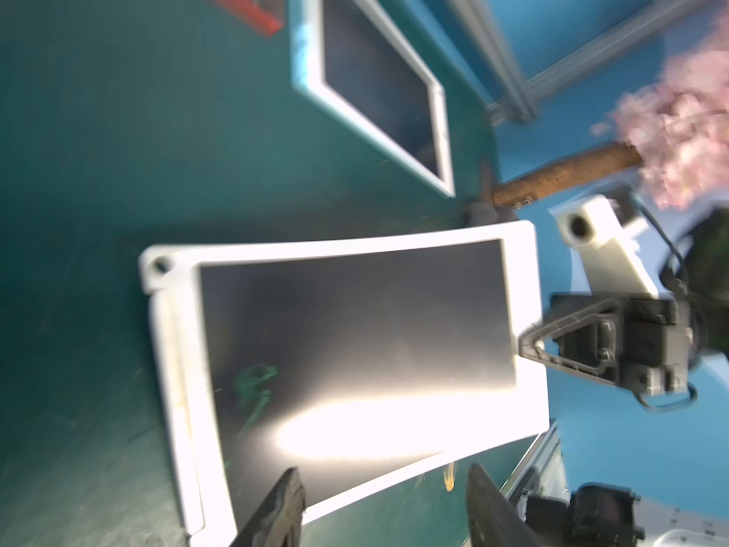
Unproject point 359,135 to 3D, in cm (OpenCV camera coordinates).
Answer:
(-0.4, -13.2, 32.9)

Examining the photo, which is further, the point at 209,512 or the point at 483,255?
the point at 483,255

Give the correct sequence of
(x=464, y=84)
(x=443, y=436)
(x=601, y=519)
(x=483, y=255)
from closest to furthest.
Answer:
1. (x=443, y=436)
2. (x=483, y=255)
3. (x=601, y=519)
4. (x=464, y=84)

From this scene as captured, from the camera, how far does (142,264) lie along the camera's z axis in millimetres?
169

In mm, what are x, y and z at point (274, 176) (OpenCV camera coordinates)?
(-67, -67, 242)

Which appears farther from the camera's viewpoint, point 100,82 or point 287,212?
point 287,212

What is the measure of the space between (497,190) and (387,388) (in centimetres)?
52.6

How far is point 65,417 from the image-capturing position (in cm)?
13.6

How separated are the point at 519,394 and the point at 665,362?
0.322 ft

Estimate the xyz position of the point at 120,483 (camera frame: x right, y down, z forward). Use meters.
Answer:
(-0.112, 0.091, 0.142)

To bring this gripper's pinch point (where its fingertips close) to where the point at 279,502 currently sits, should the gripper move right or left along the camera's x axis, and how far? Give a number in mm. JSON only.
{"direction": "left", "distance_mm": 27}

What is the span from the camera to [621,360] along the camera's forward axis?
21.3 centimetres

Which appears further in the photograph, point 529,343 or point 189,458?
point 529,343

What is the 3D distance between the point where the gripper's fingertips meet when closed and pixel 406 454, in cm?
12.9

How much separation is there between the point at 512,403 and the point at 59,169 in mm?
298

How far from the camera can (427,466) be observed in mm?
205

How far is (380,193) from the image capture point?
33.6 centimetres

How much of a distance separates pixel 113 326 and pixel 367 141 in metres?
0.269

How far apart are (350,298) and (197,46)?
7.30 inches

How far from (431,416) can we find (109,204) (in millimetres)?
221

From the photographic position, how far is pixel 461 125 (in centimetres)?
55.8

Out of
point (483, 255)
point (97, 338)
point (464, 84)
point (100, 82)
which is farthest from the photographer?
point (464, 84)

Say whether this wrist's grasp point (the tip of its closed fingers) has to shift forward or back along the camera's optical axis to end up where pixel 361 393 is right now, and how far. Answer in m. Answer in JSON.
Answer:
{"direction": "forward", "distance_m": 0.107}

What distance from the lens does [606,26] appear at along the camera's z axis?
22.28 inches

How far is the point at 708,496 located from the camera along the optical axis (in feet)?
1.569

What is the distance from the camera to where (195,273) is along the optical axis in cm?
17.5

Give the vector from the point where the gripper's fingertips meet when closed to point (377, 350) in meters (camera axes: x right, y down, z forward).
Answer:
(0.003, -0.008, 0.113)
